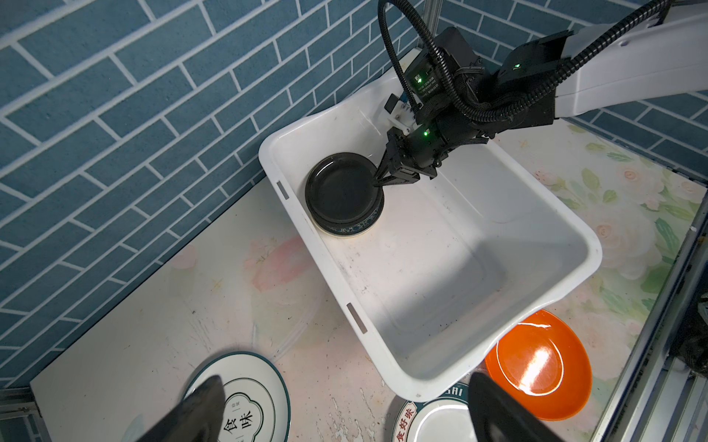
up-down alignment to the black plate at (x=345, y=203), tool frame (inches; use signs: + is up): -3
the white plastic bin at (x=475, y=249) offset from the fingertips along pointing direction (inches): 13
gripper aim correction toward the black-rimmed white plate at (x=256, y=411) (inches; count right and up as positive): [-5, -12]
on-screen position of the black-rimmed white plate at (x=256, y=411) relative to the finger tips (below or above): below
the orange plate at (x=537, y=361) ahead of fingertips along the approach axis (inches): 8
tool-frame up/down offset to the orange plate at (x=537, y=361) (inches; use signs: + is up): -10
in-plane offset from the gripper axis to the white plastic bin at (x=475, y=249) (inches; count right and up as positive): [10, -5]
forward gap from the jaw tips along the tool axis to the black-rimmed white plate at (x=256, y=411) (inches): 7
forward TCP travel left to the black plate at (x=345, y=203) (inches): 16
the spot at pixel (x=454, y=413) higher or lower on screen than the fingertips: lower
